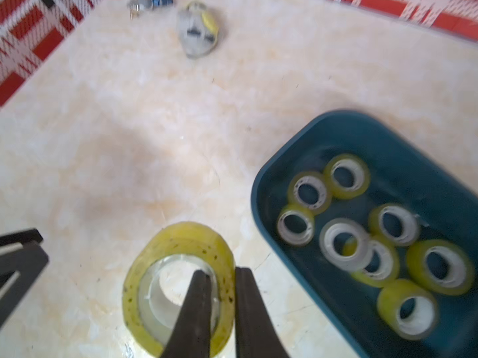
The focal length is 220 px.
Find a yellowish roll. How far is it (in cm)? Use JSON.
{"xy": [414, 327], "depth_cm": 20.9}
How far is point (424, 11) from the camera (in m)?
0.355
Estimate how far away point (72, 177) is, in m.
0.330
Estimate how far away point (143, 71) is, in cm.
38.1
